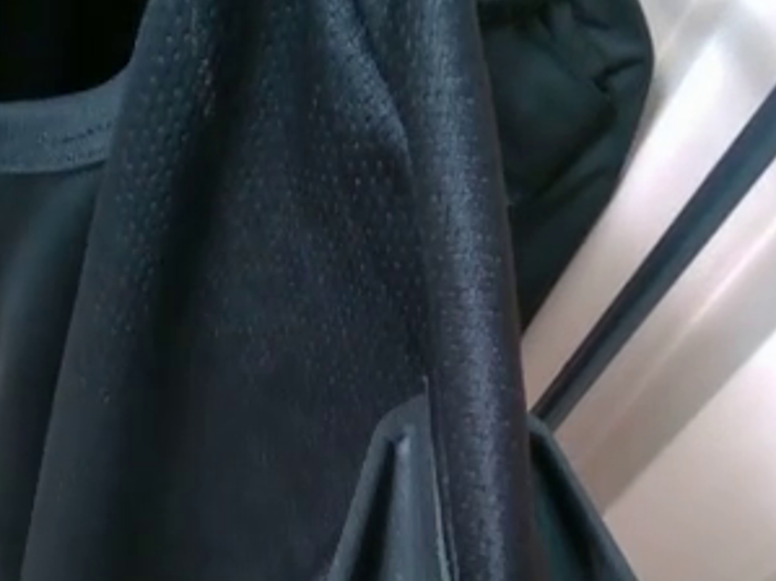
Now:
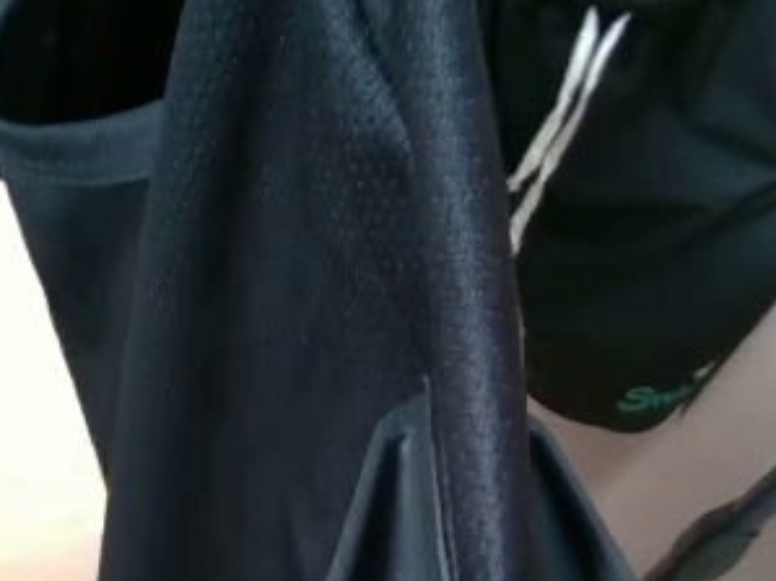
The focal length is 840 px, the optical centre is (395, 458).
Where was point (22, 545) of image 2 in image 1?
out of view
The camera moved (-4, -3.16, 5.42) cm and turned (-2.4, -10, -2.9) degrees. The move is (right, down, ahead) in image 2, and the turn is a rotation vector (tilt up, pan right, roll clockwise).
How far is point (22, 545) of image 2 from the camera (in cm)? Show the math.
Match in image 1: out of view, so can't triangulate
Depth by eye ≈ 112.6 cm
